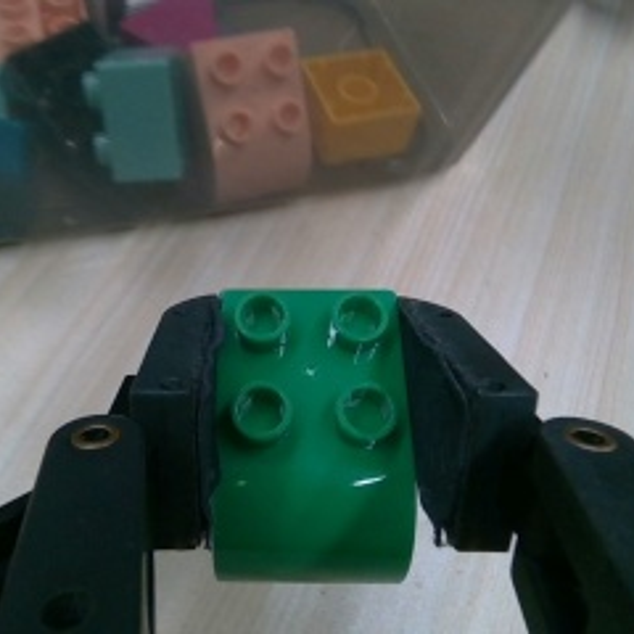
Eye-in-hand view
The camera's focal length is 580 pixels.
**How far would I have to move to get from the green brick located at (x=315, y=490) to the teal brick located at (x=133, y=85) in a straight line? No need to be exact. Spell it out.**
ten centimetres

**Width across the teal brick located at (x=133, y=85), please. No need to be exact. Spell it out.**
two centimetres

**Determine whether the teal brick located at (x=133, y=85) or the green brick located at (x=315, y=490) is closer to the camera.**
the green brick

